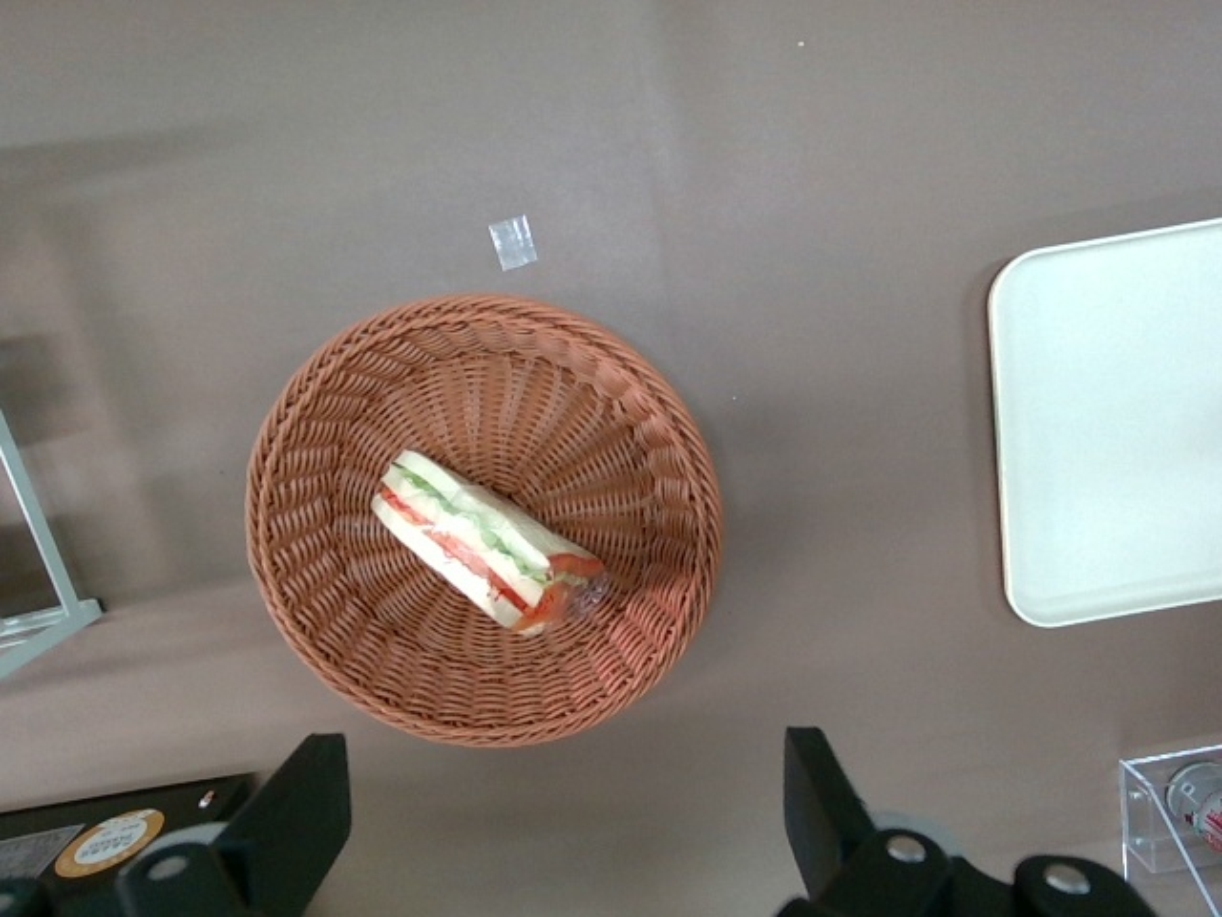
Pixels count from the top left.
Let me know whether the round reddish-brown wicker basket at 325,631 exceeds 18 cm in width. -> yep
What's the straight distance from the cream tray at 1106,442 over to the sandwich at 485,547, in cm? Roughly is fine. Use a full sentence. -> Going straight from the cream tray at 1106,442 to the sandwich at 485,547 covers 42 cm.
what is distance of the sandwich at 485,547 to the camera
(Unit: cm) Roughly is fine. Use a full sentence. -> Relative to the camera, the sandwich at 485,547 sits at a depth of 41 cm.
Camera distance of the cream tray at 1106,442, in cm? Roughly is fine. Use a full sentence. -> The distance from the camera to the cream tray at 1106,442 is 51 cm.
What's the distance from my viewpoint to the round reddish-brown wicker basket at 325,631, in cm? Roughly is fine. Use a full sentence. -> The estimated depth of the round reddish-brown wicker basket at 325,631 from the camera is 49 cm.
